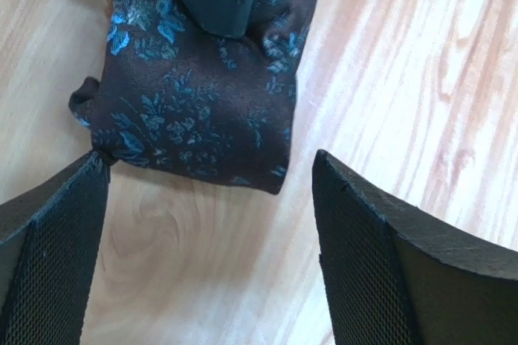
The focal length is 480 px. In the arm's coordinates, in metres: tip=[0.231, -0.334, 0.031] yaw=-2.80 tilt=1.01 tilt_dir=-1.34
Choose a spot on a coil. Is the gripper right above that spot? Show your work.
Coil: at (200, 103)
Where the gripper would land: (210, 163)
Gap right in the image ≈ -0.006 m
Gap up in the image ≈ 0.016 m
Image right, in the arm's axes = (cos(yaw), sin(yaw)) = (cos(-2.80), sin(-2.80)) = (-0.942, -0.335)
Image up, in the arm's axes = (-sin(yaw), cos(yaw)) = (0.335, -0.942)
Move = gap right * image right + gap up * image up = -0.006 * (-0.942, -0.335) + 0.016 * (0.335, -0.942) = (0.011, -0.013) m
Goal = tip + move = (0.231, -0.334) + (0.011, -0.013) = (0.242, -0.347) m
Distance to move = sqrt(0.011^2 + (-0.013)^2) = 0.017 m
Lined up (within 0.02 m)? 0.017 < 0.02, so yes
